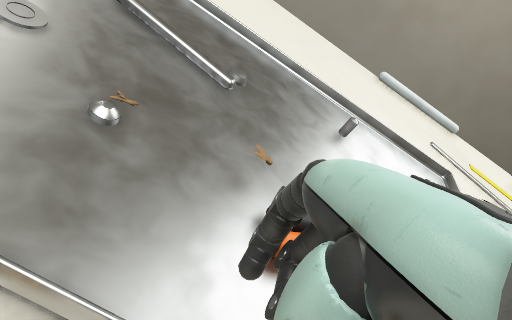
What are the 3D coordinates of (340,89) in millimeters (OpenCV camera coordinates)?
(197, -164, 844)

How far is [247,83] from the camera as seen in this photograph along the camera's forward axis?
57.9 cm

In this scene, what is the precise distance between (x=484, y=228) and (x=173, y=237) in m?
0.265

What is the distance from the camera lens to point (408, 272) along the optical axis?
6.7cm

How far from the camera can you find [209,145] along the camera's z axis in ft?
1.359

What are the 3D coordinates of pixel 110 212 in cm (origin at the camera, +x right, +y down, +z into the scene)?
(-11.5, 4.1, 28.5)

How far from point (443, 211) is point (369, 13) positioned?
88.15 inches

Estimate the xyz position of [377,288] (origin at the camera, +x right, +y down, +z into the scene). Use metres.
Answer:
(0.025, 0.026, 0.073)

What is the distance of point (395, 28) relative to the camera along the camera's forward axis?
2076 mm

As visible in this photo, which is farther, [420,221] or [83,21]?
[83,21]

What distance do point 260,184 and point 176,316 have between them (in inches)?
7.48

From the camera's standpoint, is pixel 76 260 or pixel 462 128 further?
pixel 462 128

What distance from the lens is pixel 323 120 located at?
647 millimetres

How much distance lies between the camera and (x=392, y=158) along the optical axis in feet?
2.319

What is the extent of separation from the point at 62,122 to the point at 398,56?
217.8 centimetres

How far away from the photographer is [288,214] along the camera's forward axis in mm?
171

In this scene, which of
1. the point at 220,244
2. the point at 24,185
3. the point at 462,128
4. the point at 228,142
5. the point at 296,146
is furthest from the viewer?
the point at 462,128

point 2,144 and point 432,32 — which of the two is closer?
point 2,144

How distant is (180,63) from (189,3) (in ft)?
0.763

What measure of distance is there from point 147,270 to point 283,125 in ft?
1.093

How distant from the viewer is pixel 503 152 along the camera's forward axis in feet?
7.740

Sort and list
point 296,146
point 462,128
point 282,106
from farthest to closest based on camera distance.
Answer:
point 462,128 → point 282,106 → point 296,146

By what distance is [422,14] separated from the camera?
2013 millimetres
